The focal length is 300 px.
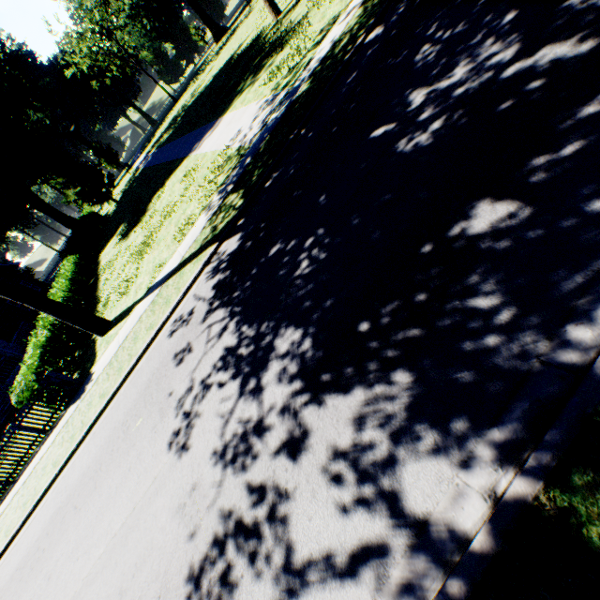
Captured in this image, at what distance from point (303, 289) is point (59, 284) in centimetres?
2277

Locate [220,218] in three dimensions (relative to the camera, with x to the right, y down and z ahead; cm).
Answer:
(-271, -277, 1027)

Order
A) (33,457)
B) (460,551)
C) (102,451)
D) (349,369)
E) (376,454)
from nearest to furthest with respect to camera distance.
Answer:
(460,551) → (376,454) → (349,369) → (102,451) → (33,457)

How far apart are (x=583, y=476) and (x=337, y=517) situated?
2.32 m

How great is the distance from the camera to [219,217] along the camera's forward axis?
34.0 feet

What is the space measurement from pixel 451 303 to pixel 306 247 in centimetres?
333

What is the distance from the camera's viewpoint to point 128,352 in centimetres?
1008

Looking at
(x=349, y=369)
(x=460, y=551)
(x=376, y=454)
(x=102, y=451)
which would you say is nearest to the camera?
(x=460, y=551)

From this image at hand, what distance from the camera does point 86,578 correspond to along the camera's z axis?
5.87 metres

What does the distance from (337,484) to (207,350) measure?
438 cm

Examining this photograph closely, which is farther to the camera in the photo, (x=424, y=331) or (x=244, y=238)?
(x=244, y=238)

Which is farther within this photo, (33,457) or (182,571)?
(33,457)

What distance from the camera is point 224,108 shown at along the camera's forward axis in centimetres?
2072

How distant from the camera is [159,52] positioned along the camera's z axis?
74062 millimetres

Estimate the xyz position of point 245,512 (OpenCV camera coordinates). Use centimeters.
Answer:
(-77, 298, 420)

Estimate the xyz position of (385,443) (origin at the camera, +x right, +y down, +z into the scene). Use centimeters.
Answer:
(97, 163, 340)

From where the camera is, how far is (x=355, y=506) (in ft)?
10.8

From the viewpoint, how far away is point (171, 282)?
34.7ft

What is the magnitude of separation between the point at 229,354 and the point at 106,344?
9.27 m

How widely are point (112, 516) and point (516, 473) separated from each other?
24.6 feet

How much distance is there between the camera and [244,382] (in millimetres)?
5523

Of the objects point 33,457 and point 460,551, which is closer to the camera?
point 460,551

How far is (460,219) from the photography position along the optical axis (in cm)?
412
